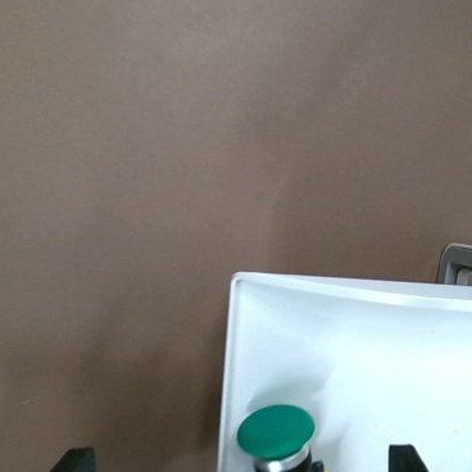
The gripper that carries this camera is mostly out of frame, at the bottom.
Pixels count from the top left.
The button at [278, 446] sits 7.0 centimeters from the gripper's fingertips.
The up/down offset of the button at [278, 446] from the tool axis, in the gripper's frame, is 2.8 centimeters down.
